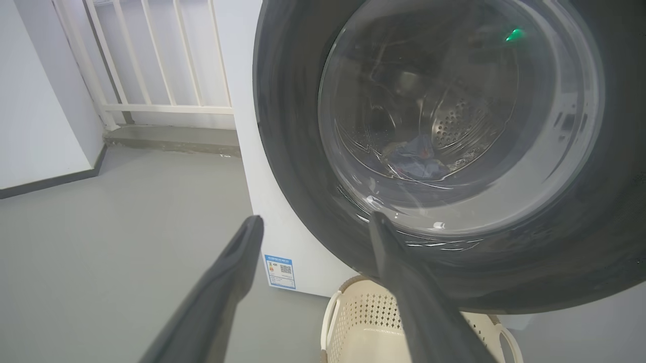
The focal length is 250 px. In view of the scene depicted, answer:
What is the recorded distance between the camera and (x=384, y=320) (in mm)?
570

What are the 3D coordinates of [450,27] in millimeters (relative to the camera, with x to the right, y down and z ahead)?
(169, -218, 316)

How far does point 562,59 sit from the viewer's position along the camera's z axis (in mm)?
288

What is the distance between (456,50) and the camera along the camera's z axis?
33.4 cm

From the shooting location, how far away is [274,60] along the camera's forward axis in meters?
0.299

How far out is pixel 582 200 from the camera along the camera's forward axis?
312 millimetres

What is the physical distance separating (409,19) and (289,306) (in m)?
0.617

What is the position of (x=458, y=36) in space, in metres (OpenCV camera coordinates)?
(0.182, -0.210, 0.322)

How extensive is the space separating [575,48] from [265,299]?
2.368ft

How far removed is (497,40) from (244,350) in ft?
2.286

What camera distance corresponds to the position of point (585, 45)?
0.867ft

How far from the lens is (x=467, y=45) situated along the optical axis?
0.327 metres

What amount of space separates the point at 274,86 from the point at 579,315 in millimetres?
900

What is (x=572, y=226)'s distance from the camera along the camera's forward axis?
1.041ft

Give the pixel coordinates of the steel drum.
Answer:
[454,115]
